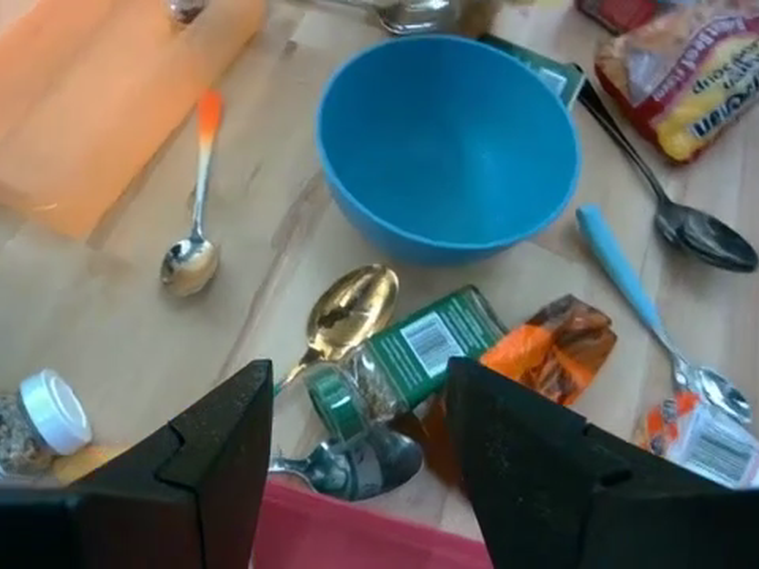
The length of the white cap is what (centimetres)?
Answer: 4.4 centimeters
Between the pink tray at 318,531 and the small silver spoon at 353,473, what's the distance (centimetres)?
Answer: 3.5 centimeters
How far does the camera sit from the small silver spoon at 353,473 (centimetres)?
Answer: 26.7 centimeters
